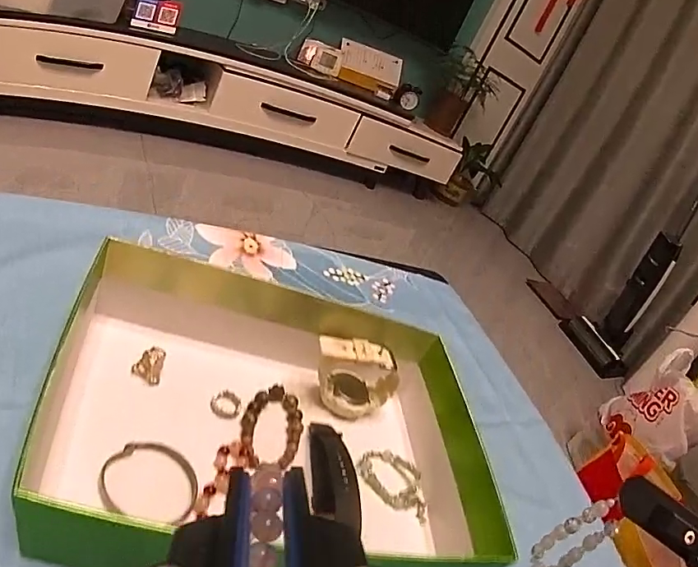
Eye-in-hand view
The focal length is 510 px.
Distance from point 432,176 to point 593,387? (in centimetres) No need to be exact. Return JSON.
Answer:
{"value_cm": 119}
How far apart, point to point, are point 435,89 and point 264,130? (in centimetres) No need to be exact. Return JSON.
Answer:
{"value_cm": 99}
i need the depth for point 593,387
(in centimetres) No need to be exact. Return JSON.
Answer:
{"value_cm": 183}
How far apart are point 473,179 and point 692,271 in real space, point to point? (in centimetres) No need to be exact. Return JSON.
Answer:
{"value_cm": 135}
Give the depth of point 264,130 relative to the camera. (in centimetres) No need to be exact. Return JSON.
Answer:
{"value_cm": 188}
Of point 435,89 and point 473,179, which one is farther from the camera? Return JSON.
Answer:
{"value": "point 473,179"}
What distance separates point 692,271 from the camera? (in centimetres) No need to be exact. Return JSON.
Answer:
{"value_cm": 187}
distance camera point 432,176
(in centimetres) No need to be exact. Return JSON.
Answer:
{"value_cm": 236}
